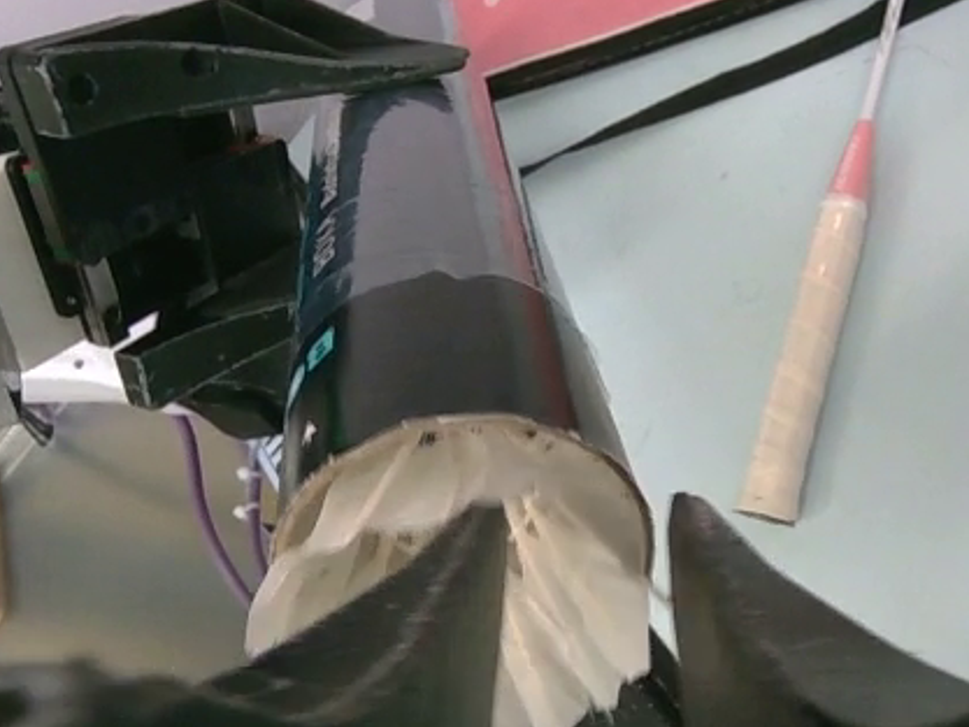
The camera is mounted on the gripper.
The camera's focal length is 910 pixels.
Robot, how far are your fingertips from the point near (x=572, y=593)?
1.9 centimeters
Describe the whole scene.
A black gripper on the left holds a dark tube whose open end shows white feathers, while two blurry dark gripper fingers reach in from the bottom. A racket handle with a pale grip and a pink cone lies on a light blue surface to the right. There is a pink area with a black edge at the top, and purple cables hang at the lower left.
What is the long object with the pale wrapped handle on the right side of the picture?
It looks like a badminton racket, with its handle and part of its shaft in view.
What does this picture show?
A dark tube with white feathers showing at its open end is held by a black gripper above a pale blue surface, with a racket handle lying nearby.
